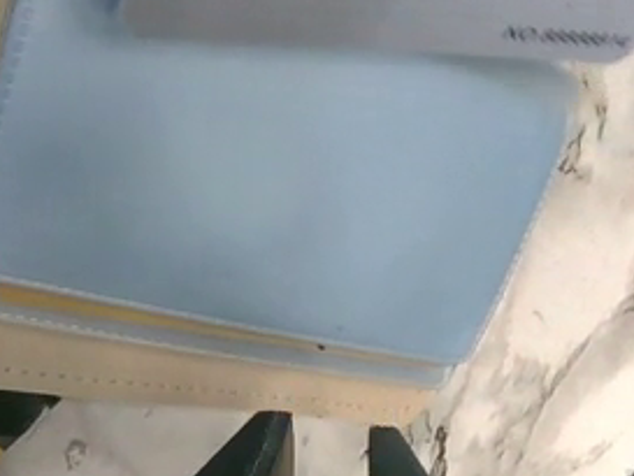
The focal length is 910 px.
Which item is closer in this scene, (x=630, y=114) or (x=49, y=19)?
(x=49, y=19)

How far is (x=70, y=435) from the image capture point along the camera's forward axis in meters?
0.159

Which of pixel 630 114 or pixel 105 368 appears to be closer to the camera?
pixel 105 368

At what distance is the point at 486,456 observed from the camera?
0.207 meters

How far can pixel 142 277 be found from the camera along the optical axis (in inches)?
5.63

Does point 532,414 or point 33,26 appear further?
point 532,414

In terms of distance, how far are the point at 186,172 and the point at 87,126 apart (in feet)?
0.053

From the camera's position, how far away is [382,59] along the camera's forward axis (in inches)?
5.74

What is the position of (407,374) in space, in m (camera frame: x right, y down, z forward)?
(0.018, 0.028, 0.181)

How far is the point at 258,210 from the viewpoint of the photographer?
14.8cm

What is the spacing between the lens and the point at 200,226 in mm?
144

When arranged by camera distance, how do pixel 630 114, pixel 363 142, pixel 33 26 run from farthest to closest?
pixel 630 114, pixel 363 142, pixel 33 26

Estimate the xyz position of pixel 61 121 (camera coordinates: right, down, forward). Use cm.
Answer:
(-3.6, -1.6, 13.1)

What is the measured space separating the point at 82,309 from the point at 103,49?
0.126 ft

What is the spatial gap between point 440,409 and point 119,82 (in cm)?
10.2

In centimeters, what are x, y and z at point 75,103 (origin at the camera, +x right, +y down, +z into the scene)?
(-3.4, -1.8, 13.1)

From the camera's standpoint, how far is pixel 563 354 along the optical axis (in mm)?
206

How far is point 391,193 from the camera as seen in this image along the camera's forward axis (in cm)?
15.7

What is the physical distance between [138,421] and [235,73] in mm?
66

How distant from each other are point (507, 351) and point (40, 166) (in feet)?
0.361

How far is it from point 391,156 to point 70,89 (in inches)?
2.08

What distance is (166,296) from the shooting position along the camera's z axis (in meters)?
0.146

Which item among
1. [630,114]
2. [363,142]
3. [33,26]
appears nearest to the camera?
[33,26]
